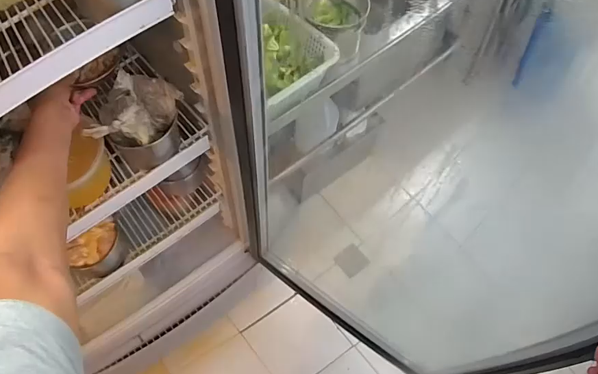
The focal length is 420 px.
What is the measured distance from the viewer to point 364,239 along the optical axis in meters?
1.645

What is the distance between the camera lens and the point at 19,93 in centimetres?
35.3

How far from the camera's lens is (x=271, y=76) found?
34.50 inches

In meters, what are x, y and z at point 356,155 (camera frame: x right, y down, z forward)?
(0.232, -0.122, 1.677)

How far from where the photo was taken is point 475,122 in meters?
1.940

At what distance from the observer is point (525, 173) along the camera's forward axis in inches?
76.77

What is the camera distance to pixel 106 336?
1009mm

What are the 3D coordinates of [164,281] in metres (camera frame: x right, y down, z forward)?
(-0.353, 0.267, 1.089)

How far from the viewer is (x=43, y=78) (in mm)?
367

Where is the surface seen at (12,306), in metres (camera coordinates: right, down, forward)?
(-0.204, 0.101, 0.252)

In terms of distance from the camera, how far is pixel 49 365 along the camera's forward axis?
233 millimetres

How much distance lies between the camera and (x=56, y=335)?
0.259 m
